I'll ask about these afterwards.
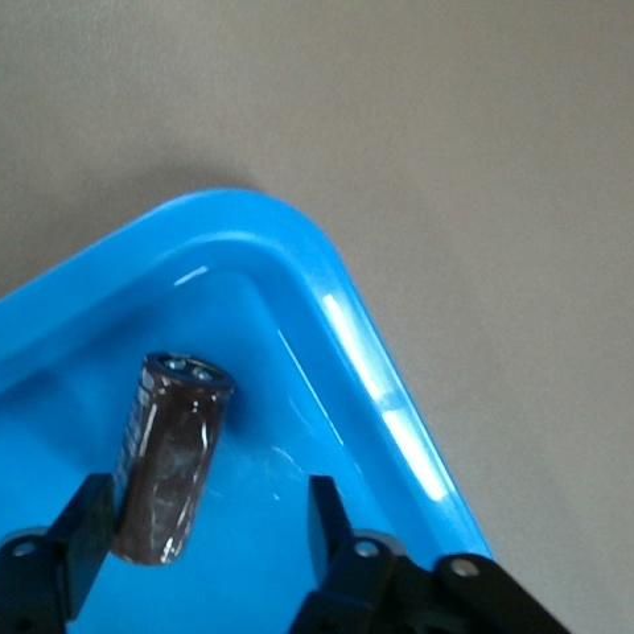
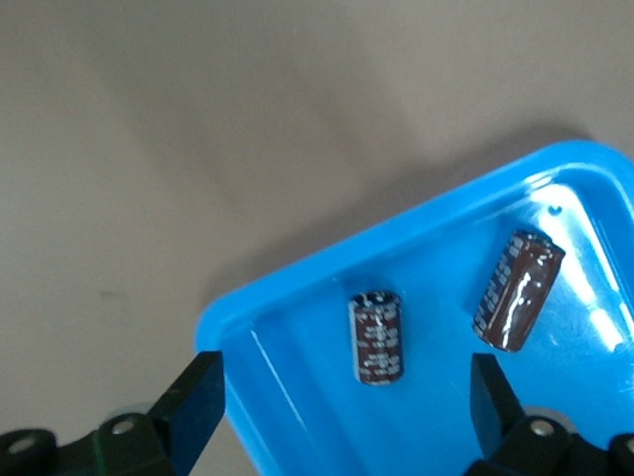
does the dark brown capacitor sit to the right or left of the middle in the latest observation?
right
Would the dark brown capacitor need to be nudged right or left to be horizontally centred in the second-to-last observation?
right
